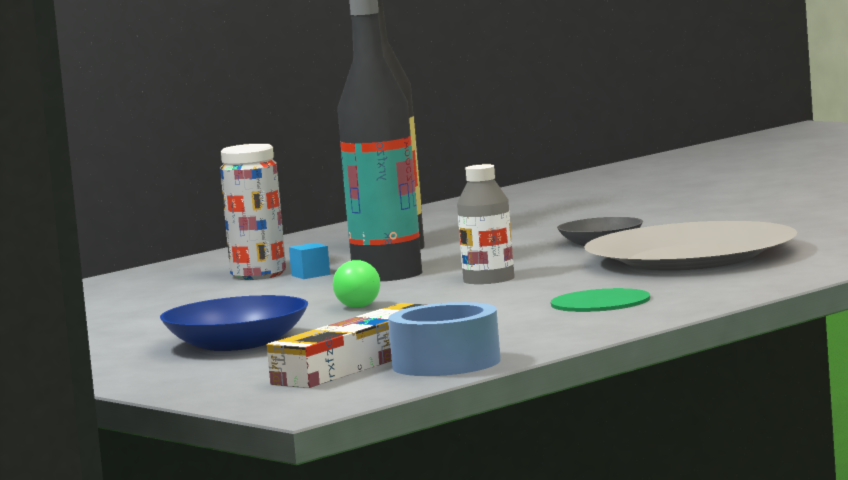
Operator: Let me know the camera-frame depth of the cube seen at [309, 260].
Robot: 3.38 m
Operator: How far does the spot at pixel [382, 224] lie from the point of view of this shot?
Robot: 3.31 m
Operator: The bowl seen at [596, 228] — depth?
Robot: 3.48 m
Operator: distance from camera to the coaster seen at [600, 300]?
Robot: 3.09 m
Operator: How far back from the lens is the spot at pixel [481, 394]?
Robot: 2.78 m
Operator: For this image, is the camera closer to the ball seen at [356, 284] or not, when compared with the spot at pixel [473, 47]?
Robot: yep
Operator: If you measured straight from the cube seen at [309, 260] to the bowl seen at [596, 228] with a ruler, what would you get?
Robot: 0.34 m
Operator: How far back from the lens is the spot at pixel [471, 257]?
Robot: 3.26 m
